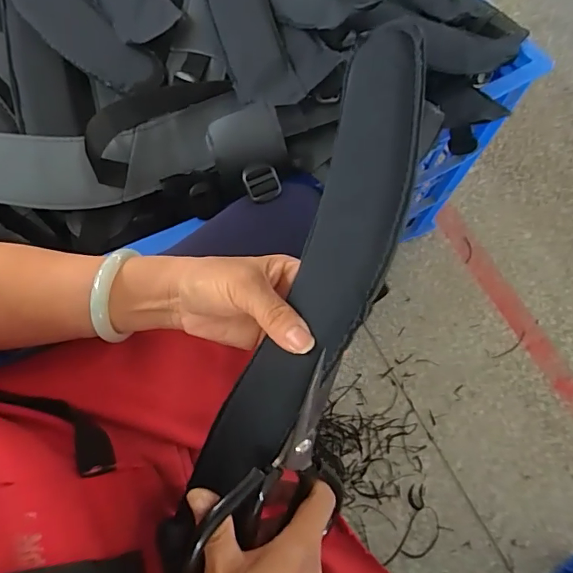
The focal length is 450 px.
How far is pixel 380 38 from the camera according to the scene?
319 mm

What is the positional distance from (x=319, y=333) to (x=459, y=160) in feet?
1.85

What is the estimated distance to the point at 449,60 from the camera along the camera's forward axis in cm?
52.0

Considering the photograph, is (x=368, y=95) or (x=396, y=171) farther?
(x=368, y=95)

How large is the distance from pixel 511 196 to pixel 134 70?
0.84m

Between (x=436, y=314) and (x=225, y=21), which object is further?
(x=436, y=314)

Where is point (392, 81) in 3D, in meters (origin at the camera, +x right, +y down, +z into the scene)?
(0.070, -0.135, 0.300)

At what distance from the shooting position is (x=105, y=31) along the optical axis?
482mm

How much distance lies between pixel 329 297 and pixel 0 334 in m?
0.24

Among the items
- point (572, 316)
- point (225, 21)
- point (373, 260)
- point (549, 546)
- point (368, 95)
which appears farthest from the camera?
point (572, 316)

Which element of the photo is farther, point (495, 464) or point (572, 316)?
point (572, 316)

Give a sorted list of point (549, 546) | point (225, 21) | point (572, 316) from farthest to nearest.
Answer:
point (572, 316)
point (549, 546)
point (225, 21)

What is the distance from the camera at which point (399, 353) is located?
33.75 inches

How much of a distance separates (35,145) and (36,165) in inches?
0.79

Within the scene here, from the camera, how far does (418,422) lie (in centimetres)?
81.0

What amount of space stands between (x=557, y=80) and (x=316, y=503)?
124.7cm

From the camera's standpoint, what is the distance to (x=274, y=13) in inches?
19.30

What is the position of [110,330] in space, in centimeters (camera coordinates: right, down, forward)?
(-13.0, 3.3, 33.7)

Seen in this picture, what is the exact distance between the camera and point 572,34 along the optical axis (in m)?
1.21

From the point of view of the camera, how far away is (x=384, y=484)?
0.77 m

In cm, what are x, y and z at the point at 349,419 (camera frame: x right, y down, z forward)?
(11.2, 23.6, 80.6)

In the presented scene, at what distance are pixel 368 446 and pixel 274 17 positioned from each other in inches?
26.05

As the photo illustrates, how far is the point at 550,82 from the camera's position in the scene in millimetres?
1130
